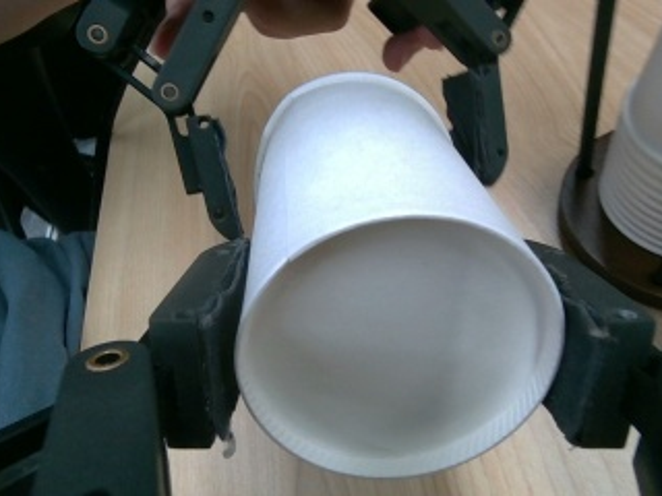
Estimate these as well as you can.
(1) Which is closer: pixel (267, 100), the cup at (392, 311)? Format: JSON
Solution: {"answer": "cup at (392, 311)"}
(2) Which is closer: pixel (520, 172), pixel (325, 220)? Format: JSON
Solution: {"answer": "pixel (325, 220)"}
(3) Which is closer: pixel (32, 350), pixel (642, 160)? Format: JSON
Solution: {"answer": "pixel (642, 160)"}
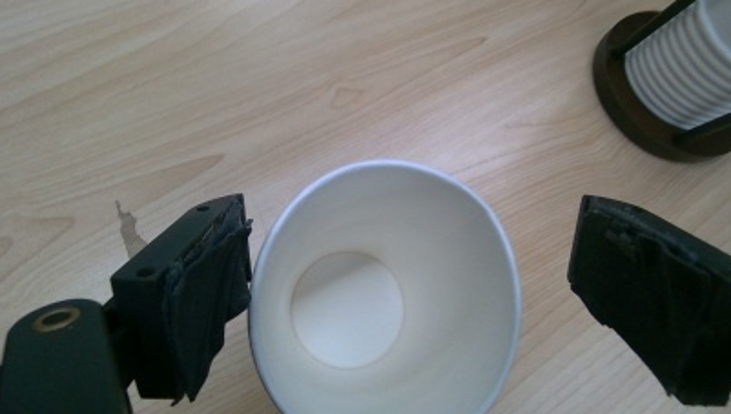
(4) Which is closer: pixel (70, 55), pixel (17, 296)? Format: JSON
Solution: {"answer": "pixel (17, 296)"}
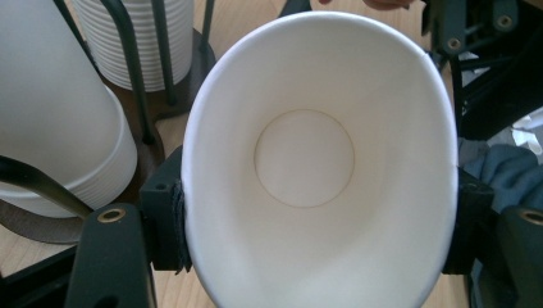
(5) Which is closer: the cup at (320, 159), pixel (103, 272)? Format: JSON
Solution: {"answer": "pixel (103, 272)"}
